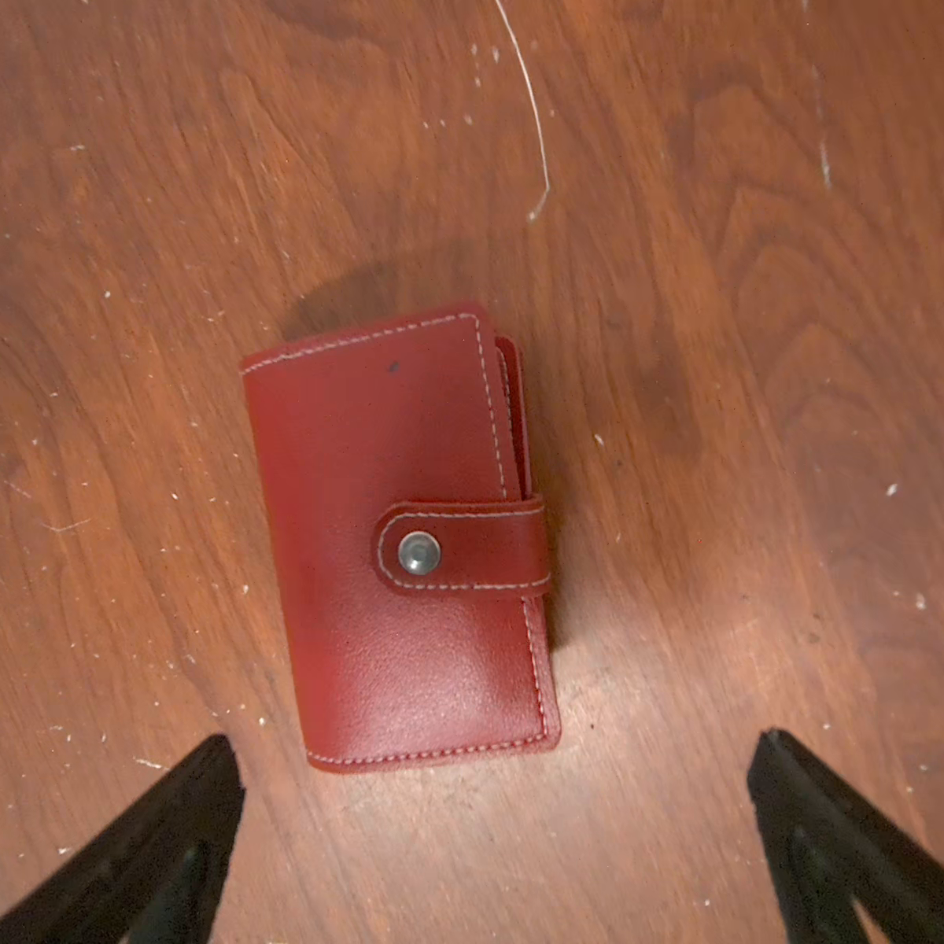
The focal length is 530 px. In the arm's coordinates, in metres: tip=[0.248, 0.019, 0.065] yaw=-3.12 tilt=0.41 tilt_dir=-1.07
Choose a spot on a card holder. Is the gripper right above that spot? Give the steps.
Card holder: at (401, 540)
Spot straight below the gripper: (522, 658)
Error right in the picture ≈ -0.029 m
Error up in the picture ≈ 0.029 m
Picture right, in the arm's axes = (cos(yaw), sin(yaw)) = (cos(-3.12), sin(-3.12)) = (-1.000, -0.022)
Picture up, in the arm's axes = (-sin(yaw), cos(yaw)) = (0.022, -1.000)
Move = error right × picture right + error up × picture up = -0.029 × (-1.000, -0.022) + 0.029 × (0.022, -1.000) = (0.030, -0.028) m
Target = tip + move = (0.248, 0.019) + (0.030, -0.028) = (0.278, -0.009) m
Length of the move = √(0.030² + (-0.028)²) = 0.041 m
Lined up (within 0.02 m)? 0.041 ≥ 0.02, so no
